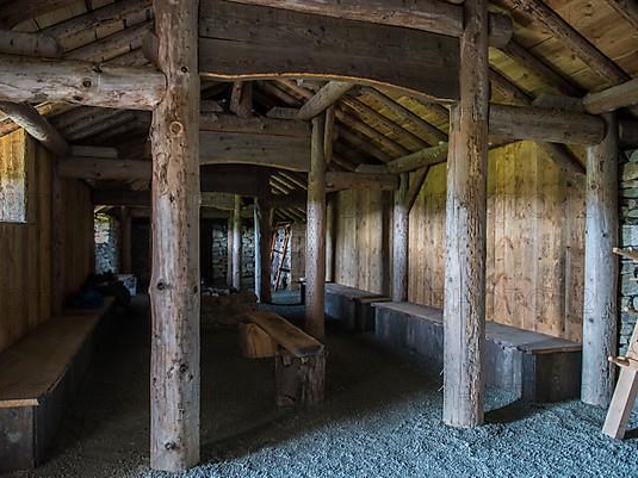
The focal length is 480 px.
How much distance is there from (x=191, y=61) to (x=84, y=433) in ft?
9.05

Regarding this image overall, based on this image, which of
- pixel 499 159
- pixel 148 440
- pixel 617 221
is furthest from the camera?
pixel 499 159

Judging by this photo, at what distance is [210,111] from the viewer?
6186mm

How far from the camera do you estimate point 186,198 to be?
2.98 m

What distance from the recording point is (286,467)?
3088 mm

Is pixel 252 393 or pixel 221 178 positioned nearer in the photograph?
pixel 252 393

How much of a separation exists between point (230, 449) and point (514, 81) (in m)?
3.99

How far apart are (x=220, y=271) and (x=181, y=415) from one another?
38.1ft

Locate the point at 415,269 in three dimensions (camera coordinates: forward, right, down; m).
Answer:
(7.62, 1.51, 0.49)

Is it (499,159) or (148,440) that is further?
(499,159)

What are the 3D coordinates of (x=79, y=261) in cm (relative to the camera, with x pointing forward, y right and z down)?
(770, -387, 37)

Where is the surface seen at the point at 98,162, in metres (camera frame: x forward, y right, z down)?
(6.47, -2.99, -1.03)

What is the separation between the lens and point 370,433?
369cm

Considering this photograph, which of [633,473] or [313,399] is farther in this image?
[313,399]

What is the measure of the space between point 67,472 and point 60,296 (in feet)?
12.4

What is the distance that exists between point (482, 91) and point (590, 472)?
2733 millimetres

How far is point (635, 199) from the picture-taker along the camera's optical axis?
14.0 ft

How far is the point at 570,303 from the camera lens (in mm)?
4847

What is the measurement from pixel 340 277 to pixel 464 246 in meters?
6.83

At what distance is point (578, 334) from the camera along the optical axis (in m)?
4.75

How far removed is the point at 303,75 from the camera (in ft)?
10.8

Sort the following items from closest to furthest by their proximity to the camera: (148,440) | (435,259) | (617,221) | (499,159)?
(148,440) < (617,221) < (499,159) < (435,259)

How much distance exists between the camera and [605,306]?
4257mm
